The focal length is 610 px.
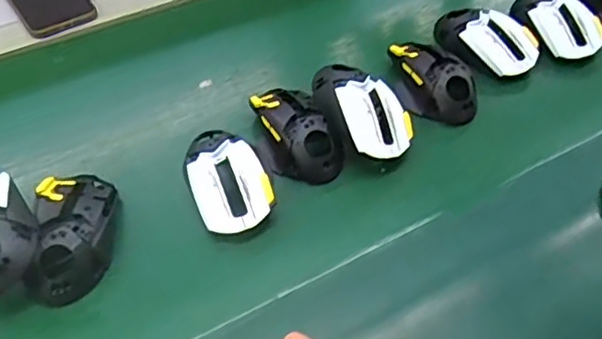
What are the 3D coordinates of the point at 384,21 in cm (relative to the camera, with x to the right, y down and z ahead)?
(16.5, -29.1, 121.1)

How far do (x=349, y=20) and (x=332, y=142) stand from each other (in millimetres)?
678

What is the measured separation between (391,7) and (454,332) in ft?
2.652

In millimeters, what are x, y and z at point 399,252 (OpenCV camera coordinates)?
(82, 69, 509)

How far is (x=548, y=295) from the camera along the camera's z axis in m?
0.471

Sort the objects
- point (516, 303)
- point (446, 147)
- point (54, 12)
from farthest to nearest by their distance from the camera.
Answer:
point (54, 12) > point (446, 147) > point (516, 303)

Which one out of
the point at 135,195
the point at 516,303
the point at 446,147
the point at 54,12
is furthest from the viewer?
the point at 54,12

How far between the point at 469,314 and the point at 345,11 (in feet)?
2.647

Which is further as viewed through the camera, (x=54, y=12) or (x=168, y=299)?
(x=54, y=12)

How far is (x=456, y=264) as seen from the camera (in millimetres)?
495

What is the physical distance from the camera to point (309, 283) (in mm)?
491

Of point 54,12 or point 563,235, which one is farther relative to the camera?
point 54,12

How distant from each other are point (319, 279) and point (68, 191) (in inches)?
8.82

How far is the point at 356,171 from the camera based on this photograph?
22.05 inches

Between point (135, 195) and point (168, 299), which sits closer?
point (168, 299)

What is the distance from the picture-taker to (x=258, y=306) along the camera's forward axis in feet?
1.568

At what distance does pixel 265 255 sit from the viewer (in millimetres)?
502

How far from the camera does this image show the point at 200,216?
512 mm

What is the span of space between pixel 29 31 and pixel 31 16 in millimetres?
23

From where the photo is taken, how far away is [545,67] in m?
0.657

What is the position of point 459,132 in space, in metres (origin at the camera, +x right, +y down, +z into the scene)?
(0.156, -0.037, 0.607)

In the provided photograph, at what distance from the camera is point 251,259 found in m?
0.499

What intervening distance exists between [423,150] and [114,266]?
0.299 meters
